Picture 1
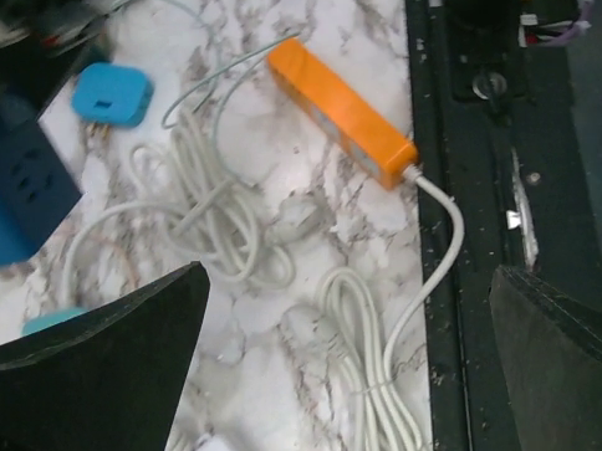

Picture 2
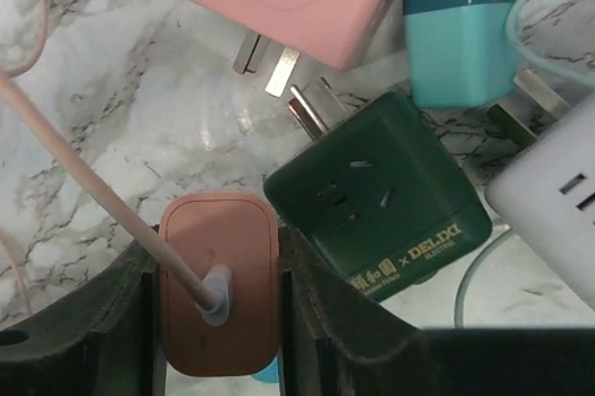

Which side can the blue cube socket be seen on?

Right

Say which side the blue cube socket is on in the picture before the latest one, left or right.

Left

